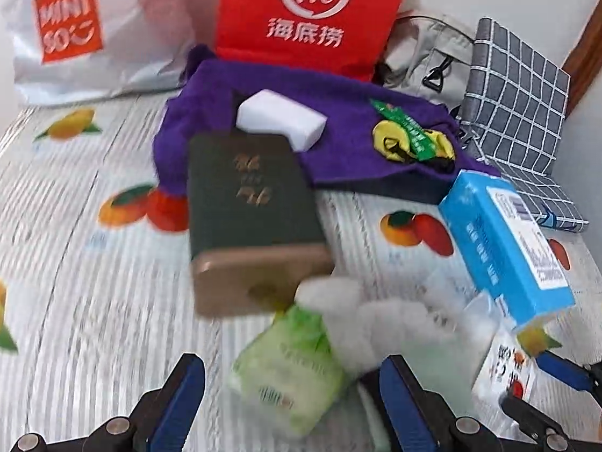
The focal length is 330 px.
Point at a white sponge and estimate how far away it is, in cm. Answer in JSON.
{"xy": [282, 120], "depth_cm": 29.7}
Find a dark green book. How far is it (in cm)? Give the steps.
Pixel: (250, 209)
Endpoints: (189, 227), (318, 215)
Span in pixels = √((318 - 189)² + (227 - 215)²) = 130 px
Physical span ≈ 7.6 cm
Depth = focal length × physical span / span in pixels = 330 × 7.6 / 130 = 19.3 cm
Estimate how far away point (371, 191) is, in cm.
31.0
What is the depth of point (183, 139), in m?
0.237
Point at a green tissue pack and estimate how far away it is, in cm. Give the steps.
Pixel: (290, 373)
Endpoints: (256, 336), (332, 405)
Span in pixels = √((332 - 256)² + (405 - 336)²) = 103 px
Physical span ≈ 5.9 cm
Depth = focal length × physical span / span in pixels = 330 × 5.9 / 103 = 18.9 cm
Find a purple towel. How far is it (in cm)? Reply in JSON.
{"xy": [341, 117], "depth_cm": 37.8}
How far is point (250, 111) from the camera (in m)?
0.300
